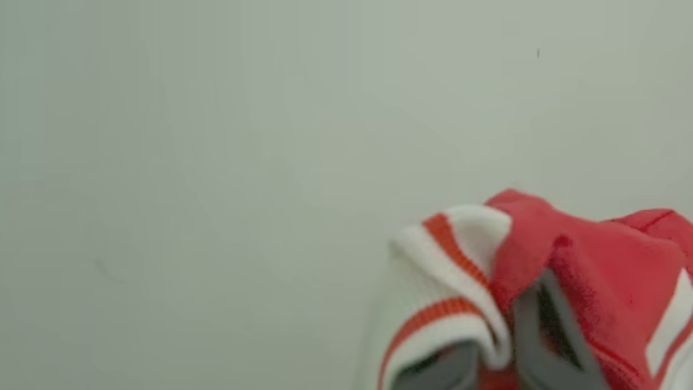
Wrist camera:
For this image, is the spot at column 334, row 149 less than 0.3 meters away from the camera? No
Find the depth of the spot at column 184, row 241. 0.586 meters
